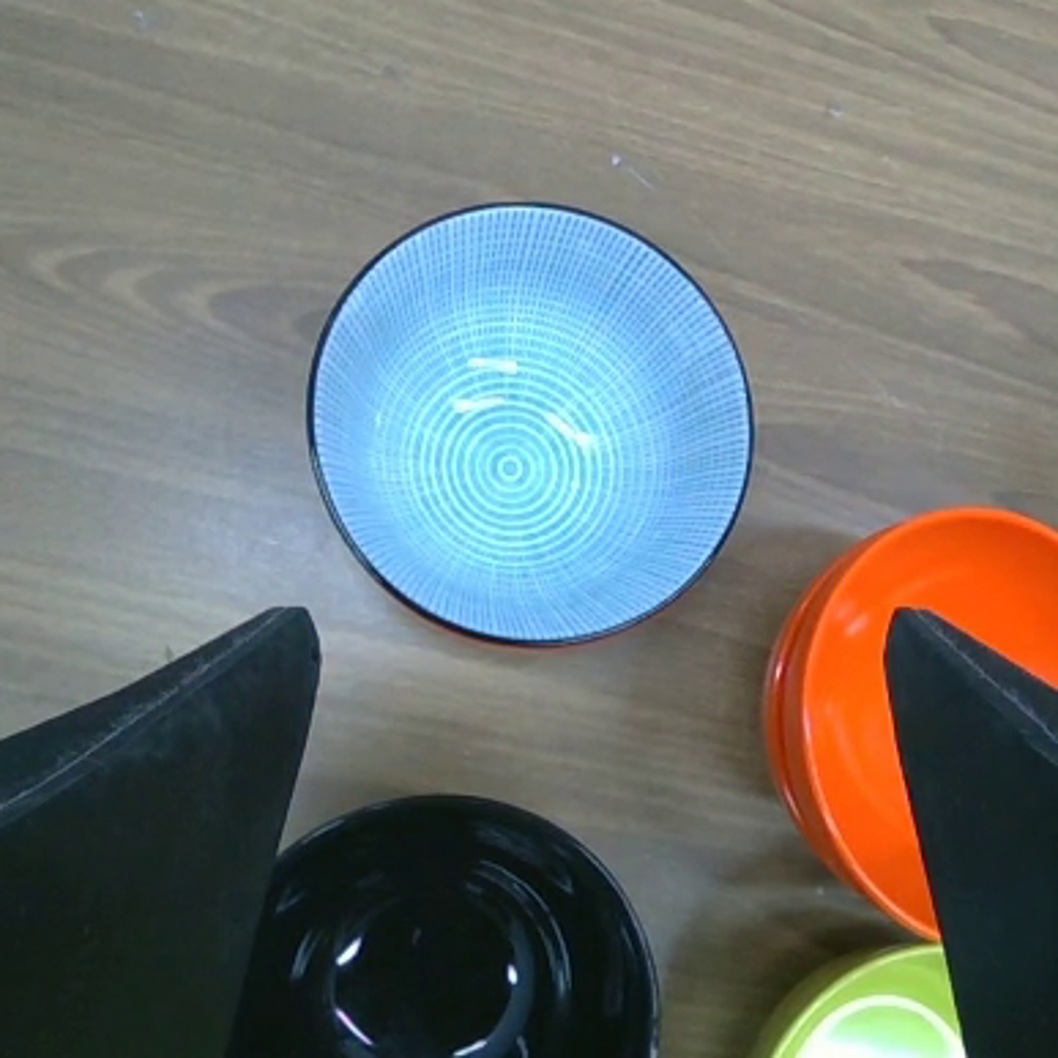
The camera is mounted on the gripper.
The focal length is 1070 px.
Operator: How far should the jaws open to grab the pale blue bowl at (x=531, y=405)? Measure in cm.
Robot: 11
Operator: How far away from the viewer does the pale blue bowl at (x=531, y=405) sit? Measure in cm.
Robot: 30
Operator: What is the distance between the black bowl at (x=452, y=974) and the lime-green bowl at (x=859, y=1056), measured point to point? Measure in cm.
Robot: 13
Operator: How far off is the black bowl at (x=452, y=974) from whoever took this picture? Measure in cm.
Robot: 30
